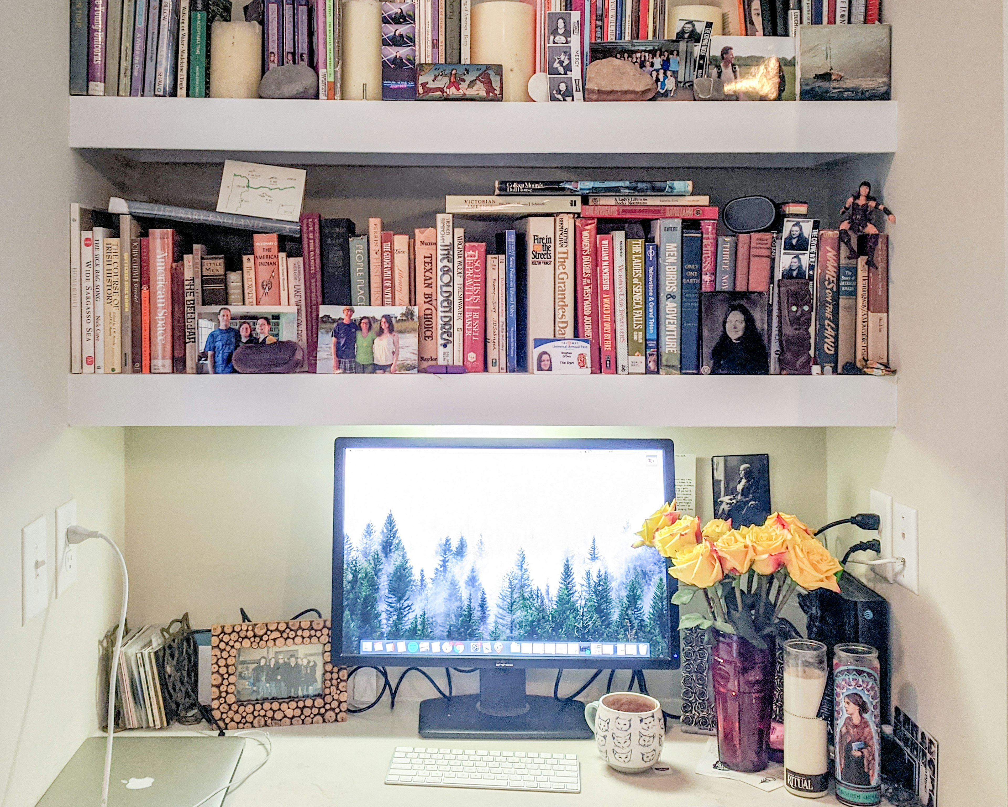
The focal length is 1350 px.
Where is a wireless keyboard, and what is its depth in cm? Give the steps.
Pixel: (484, 769)
Endpoints: (389, 765), (579, 773)
Apparent size = sqrt((579 - 389)^2 + (773 - 765)^2) = 190 px
True size: about 27.8 cm
Depth = focal length * true size / apparent size = 1350 * 27.8 / 190 = 197.5 cm
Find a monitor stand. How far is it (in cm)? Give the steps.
Pixel: (503, 712)
Endpoints: (420, 710), (584, 714)
Apparent size = sqrt((584 - 420)^2 + (714 - 710)^2) = 164 px
True size: about 25.8 cm
Depth = focal length * true size / apparent size = 1350 * 25.8 / 164 = 212.4 cm
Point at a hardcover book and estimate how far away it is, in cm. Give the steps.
Pixel: (635, 307)
Endpoints: (635, 238), (636, 373)
Apparent size = sqrt((636 - 635)^2 + (373 - 238)^2) = 135 px
True size: about 20.4 cm
Depth = focal length * true size / apparent size = 1350 * 20.4 / 135 = 204.0 cm
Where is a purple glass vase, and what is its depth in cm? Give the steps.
Pixel: (743, 700)
Endpoints: (740, 636), (747, 773)
Apparent size = sqrt((747 - 740)^2 + (773 - 636)^2) = 137 px
True size: about 19.9 cm
Depth = focal length * true size / apparent size = 1350 * 19.9 / 137 = 196.1 cm
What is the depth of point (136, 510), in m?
2.231
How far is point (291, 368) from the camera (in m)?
2.020
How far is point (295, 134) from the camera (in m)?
1.989
